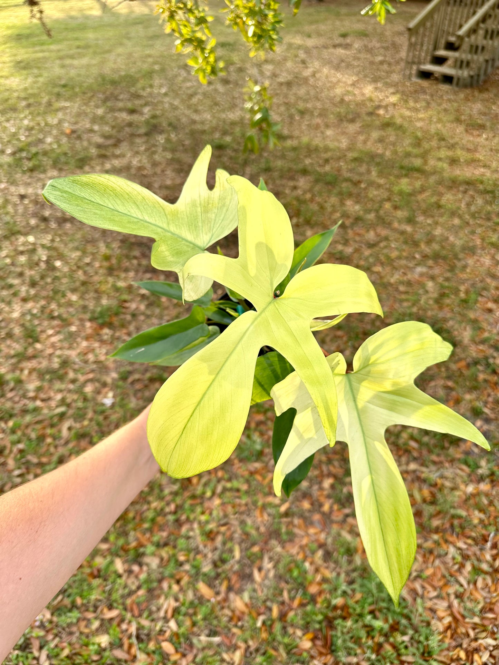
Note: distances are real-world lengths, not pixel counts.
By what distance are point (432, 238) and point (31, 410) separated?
10.6 feet

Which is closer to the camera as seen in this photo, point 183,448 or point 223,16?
point 183,448

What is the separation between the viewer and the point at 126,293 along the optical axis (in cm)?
328

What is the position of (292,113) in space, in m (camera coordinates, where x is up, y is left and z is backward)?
(2.69, -0.53, -5.43)

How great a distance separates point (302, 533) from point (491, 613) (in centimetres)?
87

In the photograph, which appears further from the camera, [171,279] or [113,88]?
[113,88]

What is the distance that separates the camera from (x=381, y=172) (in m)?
4.35

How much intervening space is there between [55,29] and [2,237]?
4.79m

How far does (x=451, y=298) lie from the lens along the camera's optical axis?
10.3 ft

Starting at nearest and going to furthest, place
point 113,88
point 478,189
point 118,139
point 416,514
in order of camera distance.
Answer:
point 416,514 < point 478,189 < point 118,139 < point 113,88

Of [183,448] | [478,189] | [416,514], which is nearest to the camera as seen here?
[183,448]

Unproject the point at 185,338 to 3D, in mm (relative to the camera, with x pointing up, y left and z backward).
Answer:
(-12, 135, -933)

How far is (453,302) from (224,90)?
459cm

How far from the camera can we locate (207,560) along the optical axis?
2115 mm

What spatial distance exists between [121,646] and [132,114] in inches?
210

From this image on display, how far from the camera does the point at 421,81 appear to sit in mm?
6230

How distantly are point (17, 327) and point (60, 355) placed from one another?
1.46ft

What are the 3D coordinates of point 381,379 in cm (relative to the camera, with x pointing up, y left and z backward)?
(-7, -20, -67)

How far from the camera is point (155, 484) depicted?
2369mm

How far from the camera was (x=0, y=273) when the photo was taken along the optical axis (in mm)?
3426

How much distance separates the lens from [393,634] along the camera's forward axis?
1.88m

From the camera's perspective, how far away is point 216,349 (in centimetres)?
55

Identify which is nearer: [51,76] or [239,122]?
[239,122]
